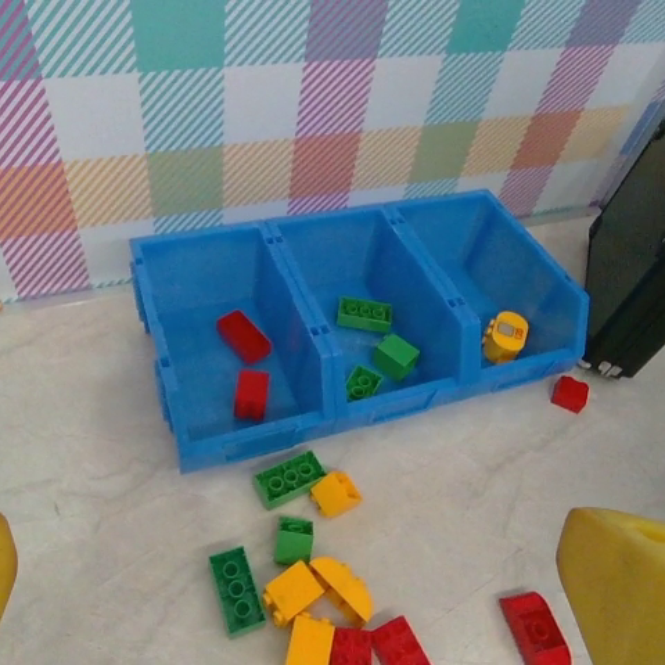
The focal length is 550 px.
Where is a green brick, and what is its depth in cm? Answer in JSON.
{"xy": [394, 356], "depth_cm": 60.3}
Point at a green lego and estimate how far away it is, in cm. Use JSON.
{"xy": [234, 582], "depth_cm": 45.0}
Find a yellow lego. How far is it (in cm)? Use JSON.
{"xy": [295, 589], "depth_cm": 44.1}
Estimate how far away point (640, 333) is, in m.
0.589
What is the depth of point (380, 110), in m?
0.655
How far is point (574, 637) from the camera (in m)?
0.460
